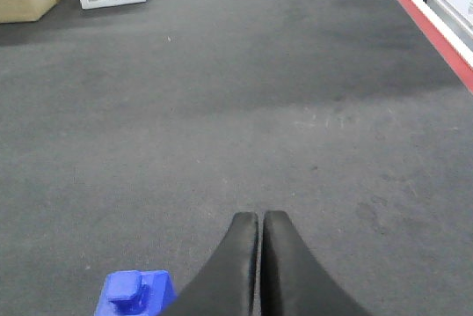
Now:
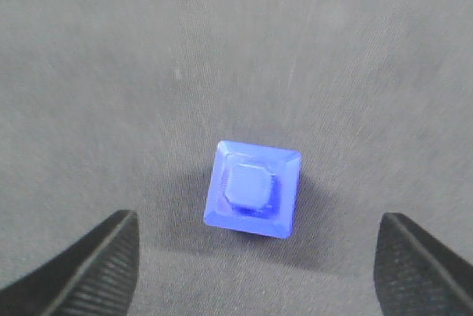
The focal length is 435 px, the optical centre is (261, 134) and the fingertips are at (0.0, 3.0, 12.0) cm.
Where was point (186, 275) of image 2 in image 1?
out of view
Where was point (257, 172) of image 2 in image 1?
[130, 274]
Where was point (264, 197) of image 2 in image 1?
[135, 288]
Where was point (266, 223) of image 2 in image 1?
out of view
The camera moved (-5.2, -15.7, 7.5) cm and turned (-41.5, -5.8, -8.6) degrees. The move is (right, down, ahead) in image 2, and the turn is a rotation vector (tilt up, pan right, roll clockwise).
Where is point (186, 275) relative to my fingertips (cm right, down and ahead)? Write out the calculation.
In image 1: out of view, so can't triangulate
Estimated depth ≈ 28.8 cm
Right of the camera = (x − centre x) × depth / focal length = (186 − 261) × 28.8 / 435 = -5.0 cm
Down from the camera = (y − centre y) × depth / focal length = (275 − 134) × 28.8 / 435 = 9.3 cm
From the fingertips = (right, down, depth) − fingertips = (-5.0, 9.3, 28.8) − (0.0, 3.0, 12.0) = (-5.0, 6.3, 16.8) cm
Would closing now pinch that exact spot? no
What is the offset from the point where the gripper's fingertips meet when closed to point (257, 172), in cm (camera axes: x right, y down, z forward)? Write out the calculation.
In image 1: (130, 274)
Lens distortion: small
Without the rotation = (130, 274) rotated by (41.5, 5.8, 8.6) degrees = (178, -74)
Shift in y = -74 − 172 = -246 px
Pixels from centre = -74 − 134 = -208 px
Depth = (focal length × move down − pixels from centre × move ahead) / shift = (435 × (-15.7) − (-208) × 7.5) / (-246) = (-6829.5 − (-1560)) / (-246) = -5269.5 / (-246) = 21.4 cm
Right of the camera = (x − centre x) × depth / focal length = (257 − 261) × 21.4 / 435 = -0.2 cm
Down from the camera = (y − centre y) × depth / focal length = (172 − 134) × 21.4 / 435 = 1.9 cm
From the fingertips = (right, down, depth) − fingertips = (-0.2, 1.9, 21.4) − (0.0, 3.0, 12.0) = (-0.2, -1.1, 9.4) cm
Would closing now pinch that exact spot? no
